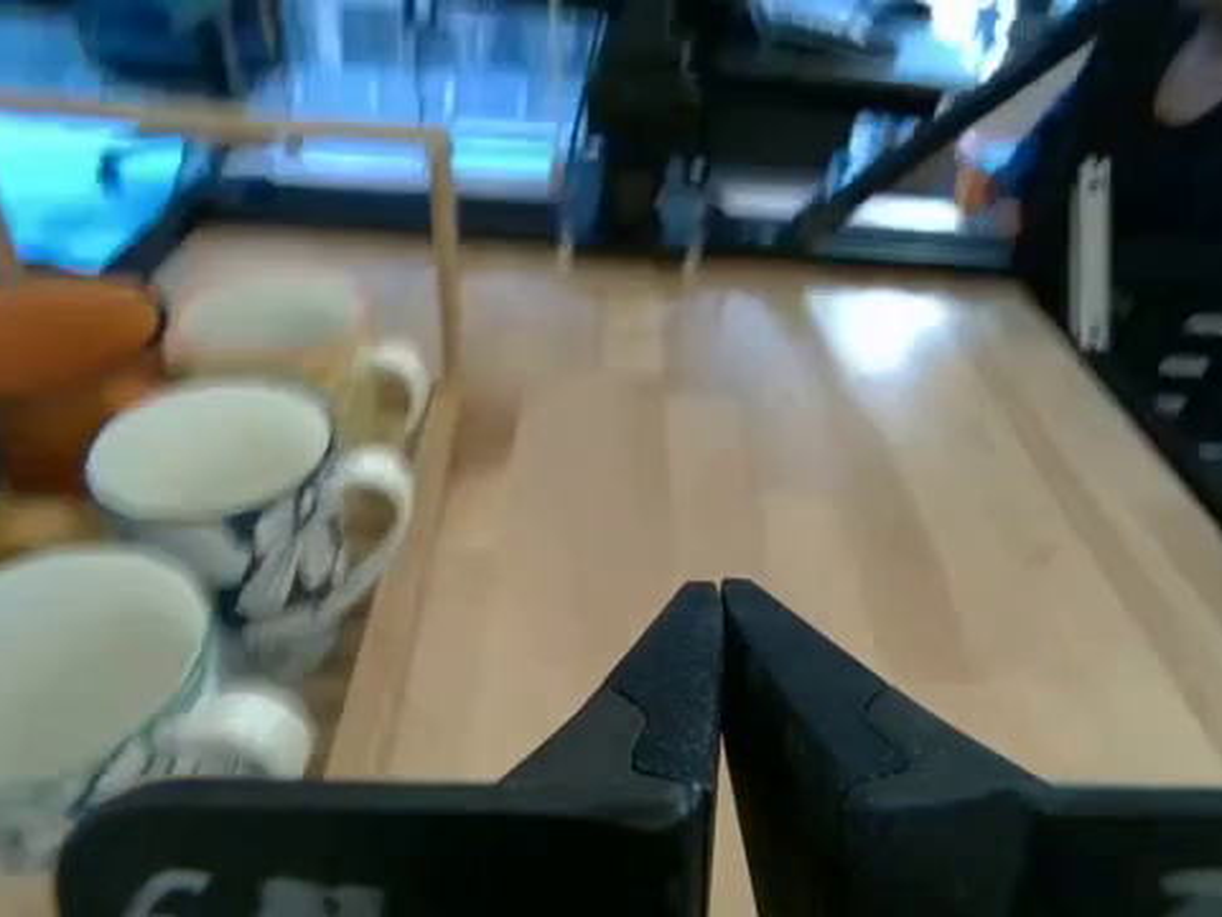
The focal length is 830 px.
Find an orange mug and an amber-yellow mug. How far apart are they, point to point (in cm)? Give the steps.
Orange mug: pixel (31, 347), depth ≈ 39.5 cm
Amber-yellow mug: pixel (276, 322), depth ≈ 38.9 cm
Gap in the image plane ≈ 12.3 cm
Depth gap = 39.5 - 38.9 = 0.6 cm
Straight-line distance = √(gap in the image plane² + depth gap²) = √(12.3² + 0.6²) = 12.3 cm
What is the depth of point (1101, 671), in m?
0.399
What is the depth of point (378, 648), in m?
0.352
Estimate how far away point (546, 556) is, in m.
0.427
